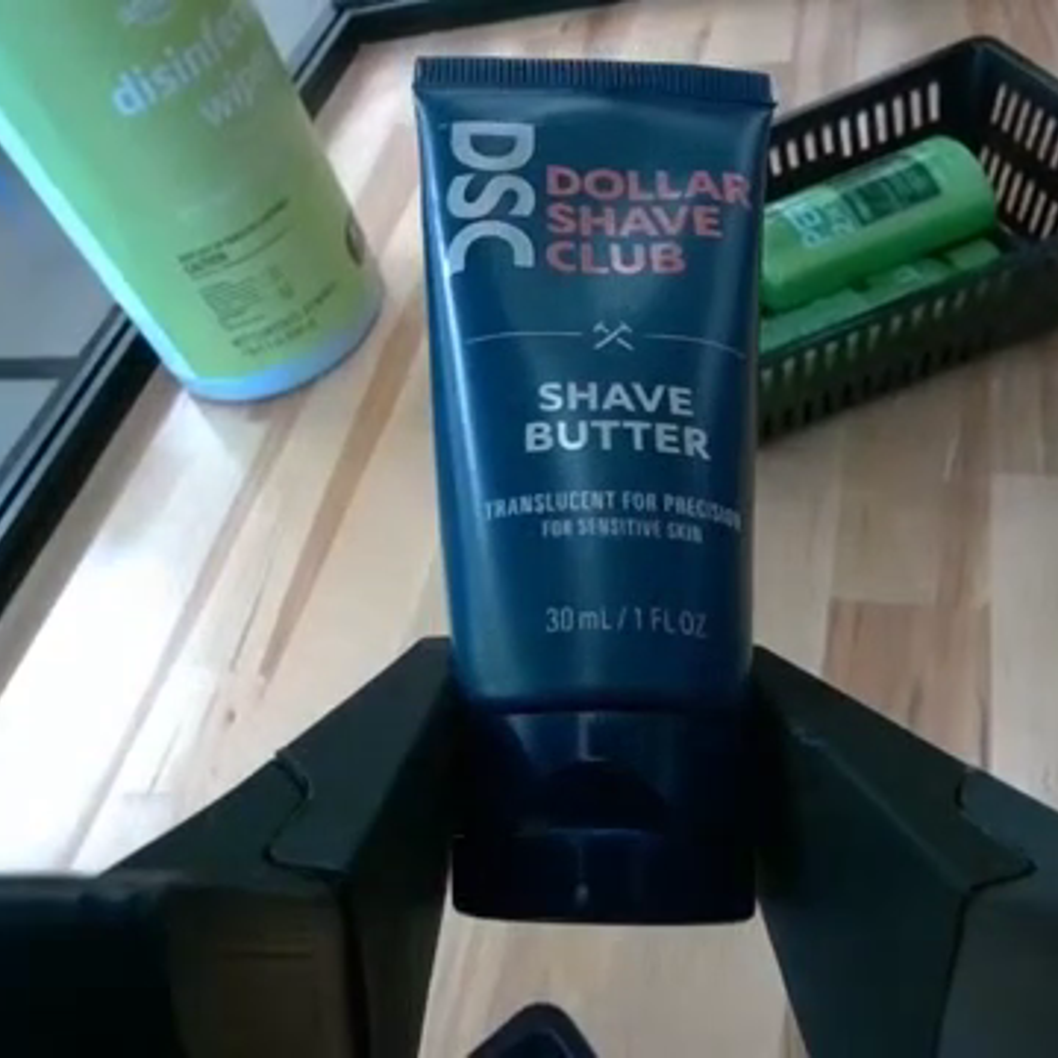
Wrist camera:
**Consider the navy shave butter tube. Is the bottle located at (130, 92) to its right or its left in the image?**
left

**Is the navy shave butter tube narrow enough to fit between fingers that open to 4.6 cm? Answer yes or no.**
yes

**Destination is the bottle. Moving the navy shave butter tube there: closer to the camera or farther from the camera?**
farther

